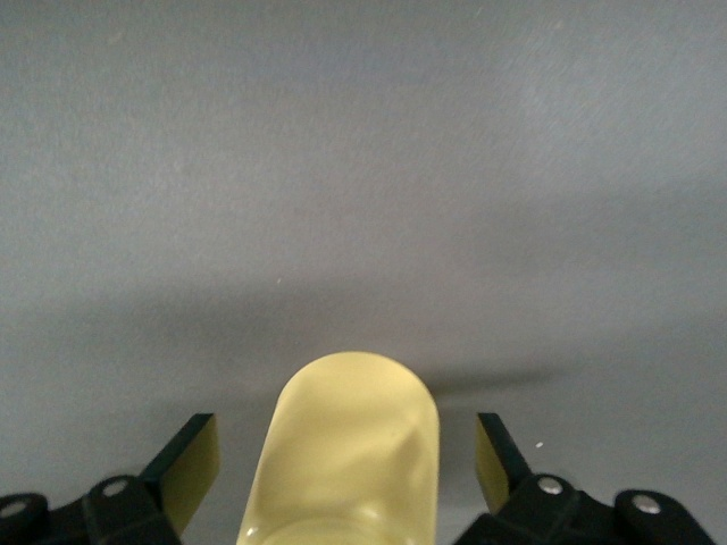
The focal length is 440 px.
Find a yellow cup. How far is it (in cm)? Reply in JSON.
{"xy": [347, 471], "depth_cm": 13.0}
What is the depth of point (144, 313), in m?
0.197
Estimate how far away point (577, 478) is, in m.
0.205
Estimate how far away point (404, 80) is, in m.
0.176
